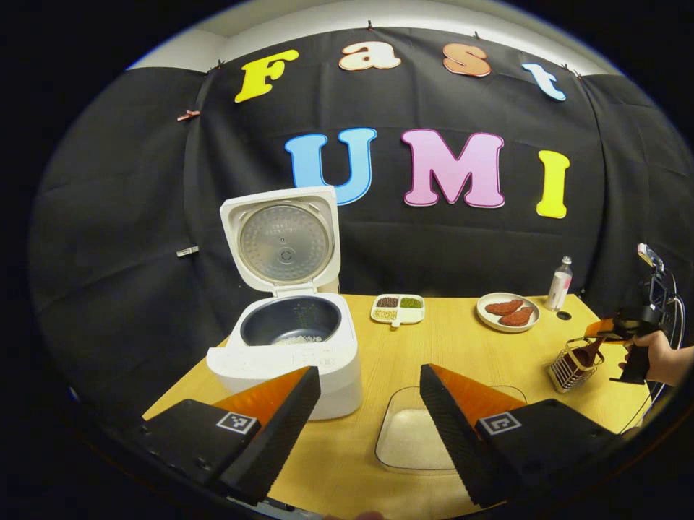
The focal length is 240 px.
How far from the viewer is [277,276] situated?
0.52m

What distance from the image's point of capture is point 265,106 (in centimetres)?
70.4

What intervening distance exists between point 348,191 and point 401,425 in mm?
763

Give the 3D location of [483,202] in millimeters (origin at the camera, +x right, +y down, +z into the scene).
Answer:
(456, -225, 657)

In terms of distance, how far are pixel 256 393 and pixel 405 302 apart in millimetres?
654

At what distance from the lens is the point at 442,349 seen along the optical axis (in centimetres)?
48.5

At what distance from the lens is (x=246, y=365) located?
10.08 inches

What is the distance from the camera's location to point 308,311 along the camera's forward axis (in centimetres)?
52.6

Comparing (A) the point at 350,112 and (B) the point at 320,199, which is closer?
(B) the point at 320,199

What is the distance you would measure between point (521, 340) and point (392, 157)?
0.74m

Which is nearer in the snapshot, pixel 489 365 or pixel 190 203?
pixel 489 365

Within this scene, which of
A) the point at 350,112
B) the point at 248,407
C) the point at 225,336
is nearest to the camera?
the point at 248,407

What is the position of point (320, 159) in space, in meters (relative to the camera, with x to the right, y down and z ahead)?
(-0.101, -0.411, 0.757)

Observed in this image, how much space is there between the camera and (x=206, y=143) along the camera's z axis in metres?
0.77

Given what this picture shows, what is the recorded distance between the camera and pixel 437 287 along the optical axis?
2.583 ft

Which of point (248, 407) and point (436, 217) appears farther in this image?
point (436, 217)

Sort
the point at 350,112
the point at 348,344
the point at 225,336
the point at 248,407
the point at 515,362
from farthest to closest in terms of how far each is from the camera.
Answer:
the point at 225,336
the point at 350,112
the point at 515,362
the point at 348,344
the point at 248,407

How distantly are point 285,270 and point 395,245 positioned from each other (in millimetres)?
413

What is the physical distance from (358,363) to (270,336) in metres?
0.29

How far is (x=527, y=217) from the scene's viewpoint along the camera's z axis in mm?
621

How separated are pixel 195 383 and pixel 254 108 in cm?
110.6

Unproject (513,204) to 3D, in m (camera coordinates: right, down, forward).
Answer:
(0.568, -0.226, 0.623)

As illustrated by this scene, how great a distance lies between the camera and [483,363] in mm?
404
